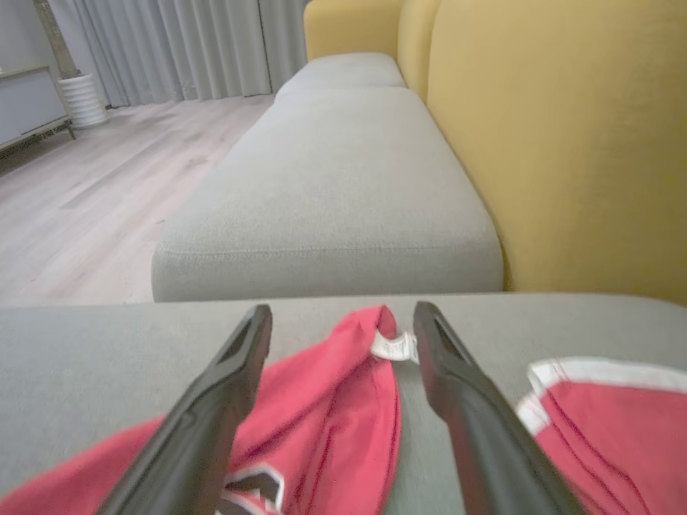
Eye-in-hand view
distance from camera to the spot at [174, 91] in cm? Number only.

350.7

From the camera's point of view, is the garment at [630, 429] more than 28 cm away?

no

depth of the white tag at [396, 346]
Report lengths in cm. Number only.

28.2

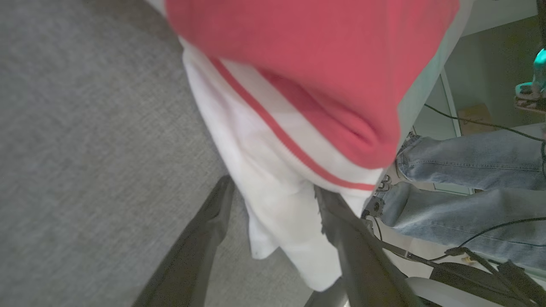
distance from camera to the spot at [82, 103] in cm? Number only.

6.3

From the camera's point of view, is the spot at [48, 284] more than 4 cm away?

yes

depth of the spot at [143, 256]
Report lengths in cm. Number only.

8.0

